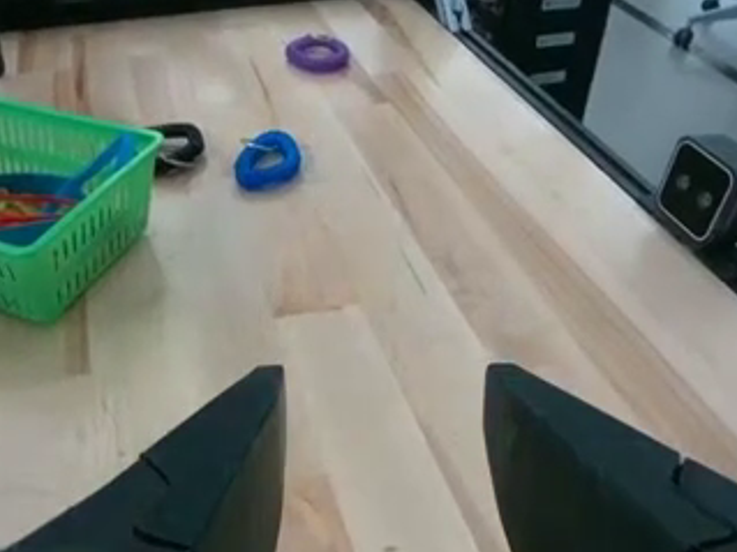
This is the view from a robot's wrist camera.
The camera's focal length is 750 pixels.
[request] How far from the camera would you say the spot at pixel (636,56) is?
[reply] 2.717 metres, roughly.
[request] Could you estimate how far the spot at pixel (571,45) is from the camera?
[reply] Roughly 0.816 metres.
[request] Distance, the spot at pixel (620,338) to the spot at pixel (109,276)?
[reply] Best guess: 0.254 metres.
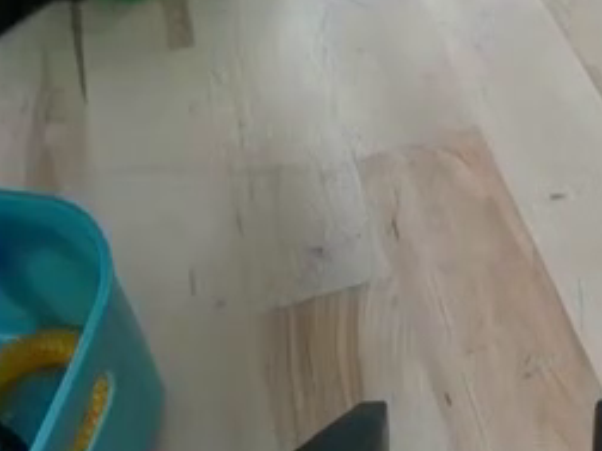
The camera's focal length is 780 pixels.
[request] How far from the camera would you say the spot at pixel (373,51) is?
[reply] 0.290 metres, roughly.
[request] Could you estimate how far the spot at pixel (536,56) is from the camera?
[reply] Roughly 0.272 metres.
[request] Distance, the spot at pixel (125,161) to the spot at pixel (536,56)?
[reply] Best guess: 0.148 metres.
